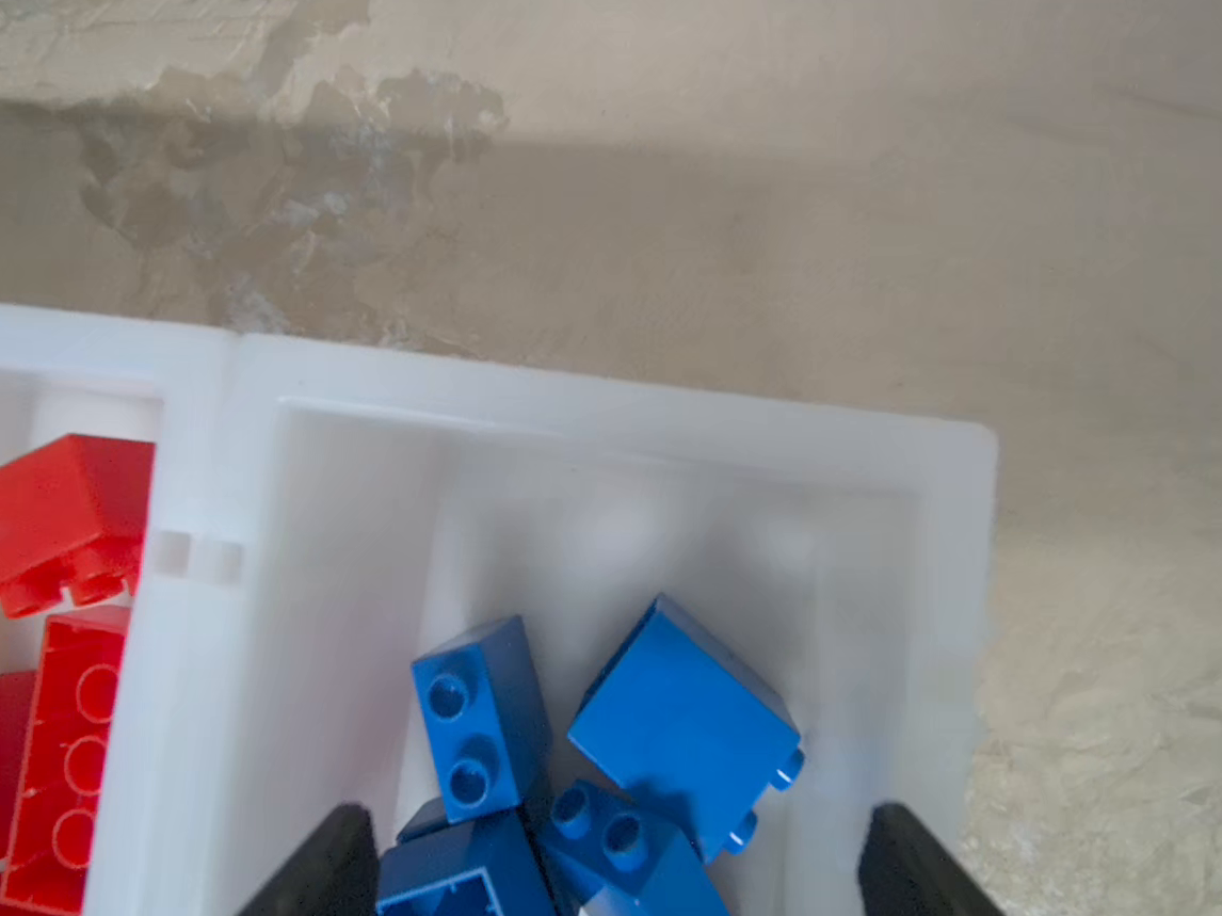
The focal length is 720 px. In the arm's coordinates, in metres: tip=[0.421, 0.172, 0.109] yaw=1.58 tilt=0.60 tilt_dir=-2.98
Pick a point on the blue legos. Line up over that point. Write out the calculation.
Blue legos: at (671, 737)
Where the gripper would land: (650, 748)
Gap right in the image ≈ 0.004 m
Gap up in the image ≈ 0.002 m
Image right, in the arm's axes = (cos(yaw), sin(yaw)) = (cos(1.58), sin(1.58)) = (-0.009, 1.000)
Image up, in the arm's axes = (-sin(yaw), cos(yaw)) = (-1.000, -0.009)
Move = gap right × image right + gap up × image up = 0.004 × (-0.009, 1.000) + 0.002 × (-1.000, -0.009) = (-0.002, 0.004) m
New position = tip + move = (0.421, 0.172) + (-0.002, 0.004) = (0.419, 0.176) m
Length of the move = √((-0.002)² + 0.004²) = 0.004 m
Lined up to begin with (within 0.02 m)? 0.004 < 0.02, so yes
